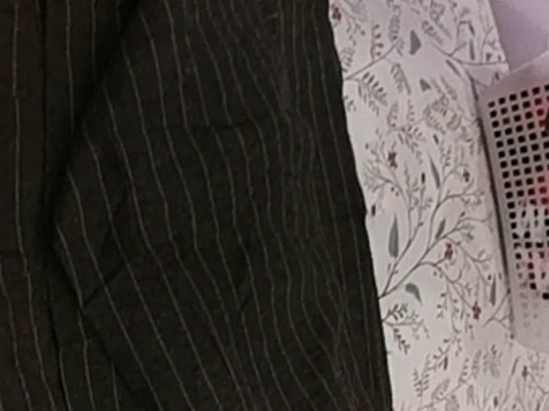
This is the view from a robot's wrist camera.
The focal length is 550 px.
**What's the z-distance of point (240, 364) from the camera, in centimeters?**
23.7 cm from the camera.

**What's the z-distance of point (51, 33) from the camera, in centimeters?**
19.9 cm from the camera.

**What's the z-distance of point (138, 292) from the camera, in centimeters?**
20.9 cm from the camera.

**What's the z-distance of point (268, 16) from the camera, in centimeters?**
29.1 cm from the camera.

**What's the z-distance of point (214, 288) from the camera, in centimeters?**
23.1 cm from the camera.

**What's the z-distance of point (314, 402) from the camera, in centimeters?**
27.0 cm from the camera.

